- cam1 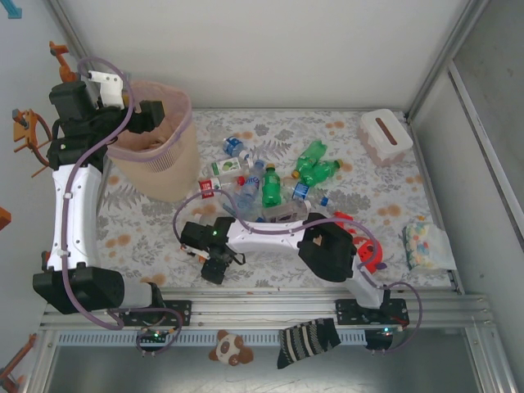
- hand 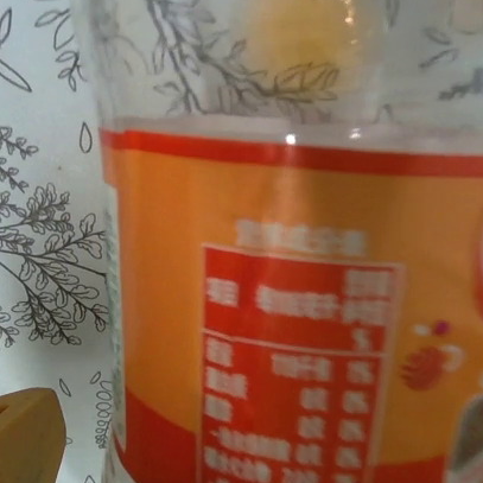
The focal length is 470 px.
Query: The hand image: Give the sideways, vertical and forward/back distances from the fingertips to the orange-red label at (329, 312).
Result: 0.7 centimeters to the right, 4.2 centimeters up, 2.6 centimeters back
